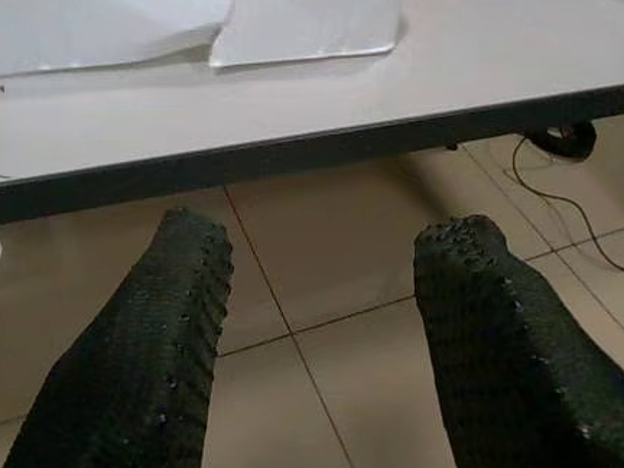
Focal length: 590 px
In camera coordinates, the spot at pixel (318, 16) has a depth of 0.202m.
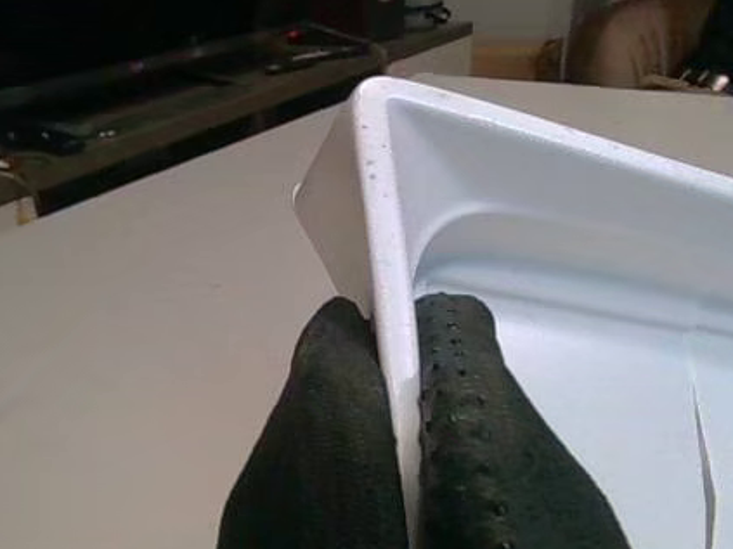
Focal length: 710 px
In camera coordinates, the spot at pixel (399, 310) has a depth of 0.081m.
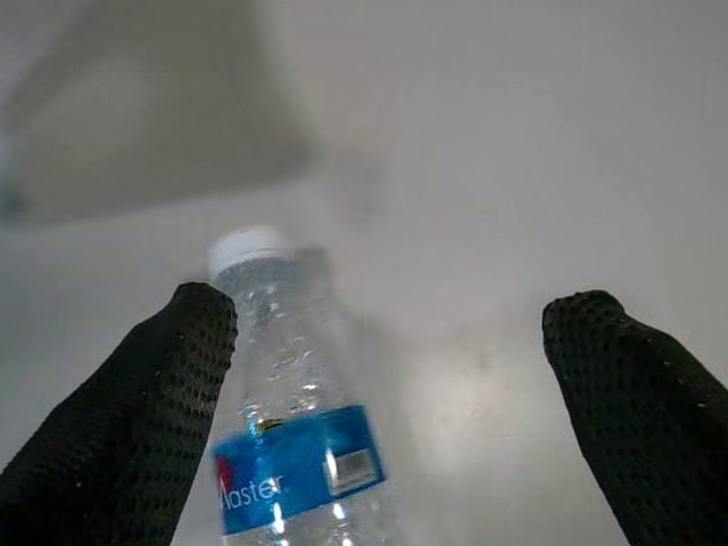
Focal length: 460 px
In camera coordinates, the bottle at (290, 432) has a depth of 0.141m.
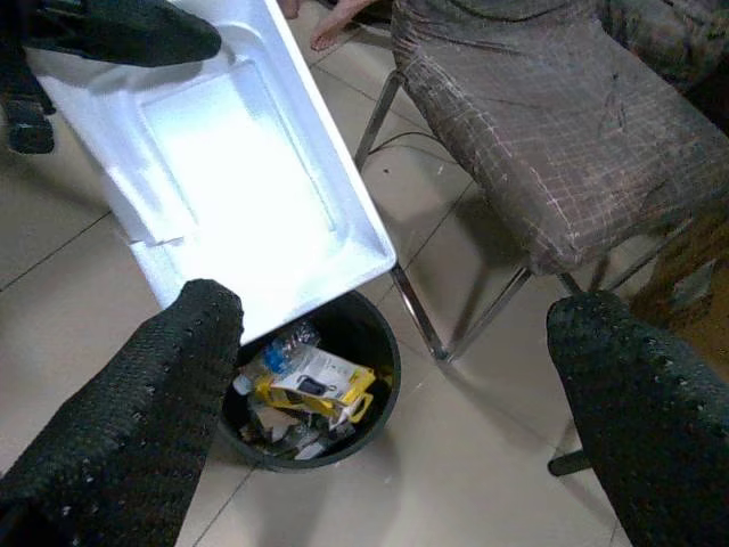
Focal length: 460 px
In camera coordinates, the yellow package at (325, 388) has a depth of 0.643m.
